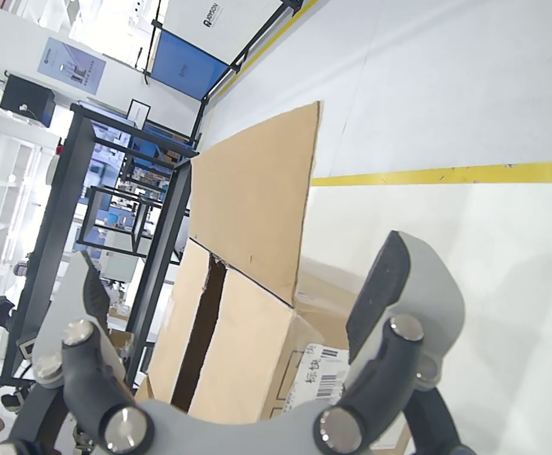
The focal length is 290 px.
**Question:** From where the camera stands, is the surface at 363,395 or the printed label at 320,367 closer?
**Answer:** The surface at 363,395

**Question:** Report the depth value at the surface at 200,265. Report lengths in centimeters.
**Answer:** 35.1 centimeters

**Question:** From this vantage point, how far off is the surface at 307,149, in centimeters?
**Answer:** 17.2 centimeters

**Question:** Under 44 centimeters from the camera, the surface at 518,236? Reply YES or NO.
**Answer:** YES

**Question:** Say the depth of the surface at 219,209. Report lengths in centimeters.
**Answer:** 30.1 centimeters

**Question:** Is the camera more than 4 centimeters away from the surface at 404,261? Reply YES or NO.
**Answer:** YES

